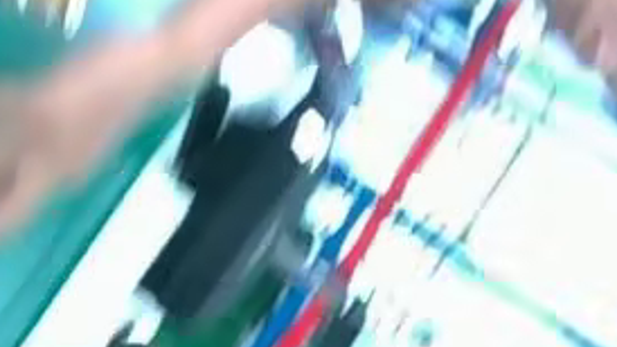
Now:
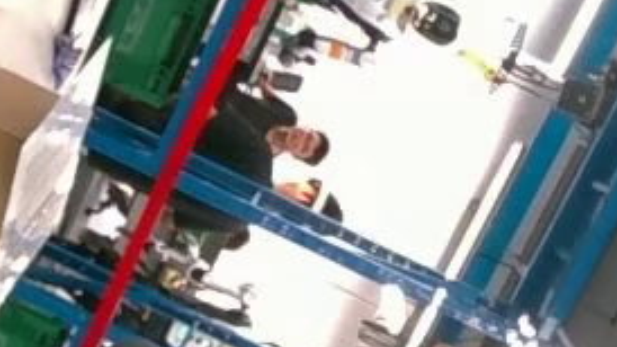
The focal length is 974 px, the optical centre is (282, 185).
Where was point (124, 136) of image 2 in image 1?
out of view
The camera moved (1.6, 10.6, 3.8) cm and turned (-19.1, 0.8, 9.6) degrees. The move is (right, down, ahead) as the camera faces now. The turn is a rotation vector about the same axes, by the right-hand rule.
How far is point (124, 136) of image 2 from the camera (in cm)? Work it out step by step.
In image 1: out of view, so can't triangulate
Estimated depth ≈ 290.0 cm
